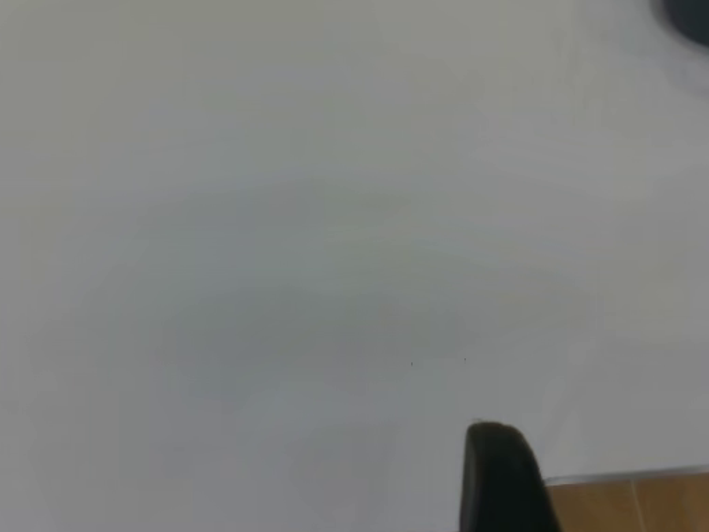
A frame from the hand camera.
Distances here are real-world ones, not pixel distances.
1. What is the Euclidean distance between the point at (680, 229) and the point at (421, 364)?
The distance is about 189 mm.
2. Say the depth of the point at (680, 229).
Close to 537 mm.
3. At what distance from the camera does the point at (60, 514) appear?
The point at (60, 514) sits about 456 mm away.
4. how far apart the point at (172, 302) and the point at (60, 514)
roughly 137 mm
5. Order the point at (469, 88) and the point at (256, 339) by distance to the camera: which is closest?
Going with the point at (256, 339).
